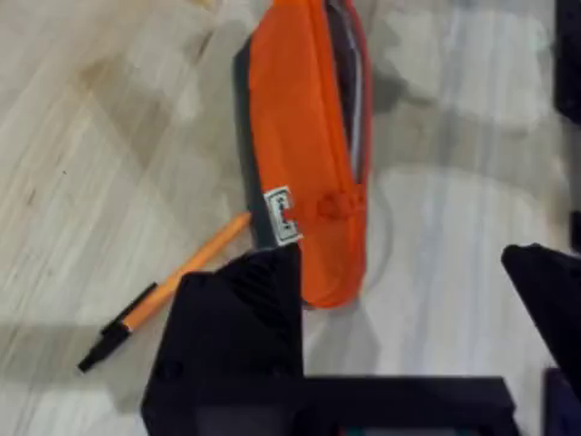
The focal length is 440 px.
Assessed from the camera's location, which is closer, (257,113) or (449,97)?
(257,113)

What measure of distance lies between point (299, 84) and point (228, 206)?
0.105 meters

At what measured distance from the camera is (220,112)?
13.66 inches

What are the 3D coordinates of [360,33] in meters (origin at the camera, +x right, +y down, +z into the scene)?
(0.047, -0.125, 0.298)

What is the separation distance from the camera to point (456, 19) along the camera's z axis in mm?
489

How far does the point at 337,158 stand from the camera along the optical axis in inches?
10.00

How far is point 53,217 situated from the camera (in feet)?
0.925

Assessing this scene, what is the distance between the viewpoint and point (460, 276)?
386 millimetres

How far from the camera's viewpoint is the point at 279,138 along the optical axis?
289 millimetres

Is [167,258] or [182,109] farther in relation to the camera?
[182,109]

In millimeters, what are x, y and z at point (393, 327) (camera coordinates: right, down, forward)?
(82, 87, 347)

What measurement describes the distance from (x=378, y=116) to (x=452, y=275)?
0.517 feet

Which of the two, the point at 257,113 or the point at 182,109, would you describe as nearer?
the point at 257,113

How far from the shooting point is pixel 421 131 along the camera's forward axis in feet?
1.377

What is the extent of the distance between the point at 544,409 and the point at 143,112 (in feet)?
1.353

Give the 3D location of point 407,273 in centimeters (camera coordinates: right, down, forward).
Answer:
(9.8, 4.6, 36.6)

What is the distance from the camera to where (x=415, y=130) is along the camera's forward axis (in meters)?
0.418

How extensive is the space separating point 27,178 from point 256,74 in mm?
166

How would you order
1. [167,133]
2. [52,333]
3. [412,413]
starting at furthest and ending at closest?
[167,133] → [52,333] → [412,413]

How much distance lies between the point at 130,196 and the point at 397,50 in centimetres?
29.9

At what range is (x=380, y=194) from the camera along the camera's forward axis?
38.1 cm

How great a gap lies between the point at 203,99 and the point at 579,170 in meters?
0.423

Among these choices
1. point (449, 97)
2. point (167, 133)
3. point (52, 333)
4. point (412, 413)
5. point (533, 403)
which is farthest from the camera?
point (449, 97)
